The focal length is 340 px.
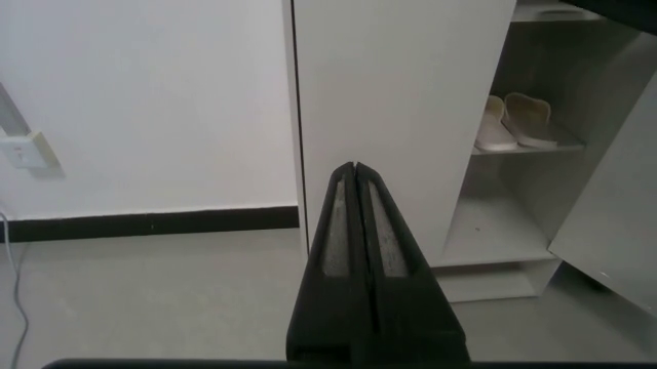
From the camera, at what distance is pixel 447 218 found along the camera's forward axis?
51.5 centimetres

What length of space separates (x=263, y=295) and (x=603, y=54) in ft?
2.304

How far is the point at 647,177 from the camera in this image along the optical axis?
0.443 m

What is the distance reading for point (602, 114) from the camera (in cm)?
49.2

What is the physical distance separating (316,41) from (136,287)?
64.1 centimetres

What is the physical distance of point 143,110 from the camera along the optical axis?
0.626m

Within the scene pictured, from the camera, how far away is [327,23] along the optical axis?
32.4cm

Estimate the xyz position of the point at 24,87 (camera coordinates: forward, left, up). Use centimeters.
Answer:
(58.8, 52.9, 17.8)

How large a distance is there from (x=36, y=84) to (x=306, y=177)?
532 millimetres

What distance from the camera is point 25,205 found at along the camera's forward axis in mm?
736

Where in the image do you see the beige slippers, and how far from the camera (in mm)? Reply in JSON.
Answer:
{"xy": [514, 121], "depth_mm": 551}

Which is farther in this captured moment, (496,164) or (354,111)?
(496,164)

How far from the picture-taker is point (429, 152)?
43.5cm

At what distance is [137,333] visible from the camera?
2.055 ft

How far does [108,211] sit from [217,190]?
256mm

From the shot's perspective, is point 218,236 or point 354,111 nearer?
point 354,111

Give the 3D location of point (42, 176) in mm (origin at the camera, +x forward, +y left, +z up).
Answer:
(693, 587, 25)

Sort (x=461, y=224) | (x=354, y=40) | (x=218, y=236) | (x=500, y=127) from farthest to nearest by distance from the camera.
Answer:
(x=218, y=236) → (x=461, y=224) → (x=500, y=127) → (x=354, y=40)
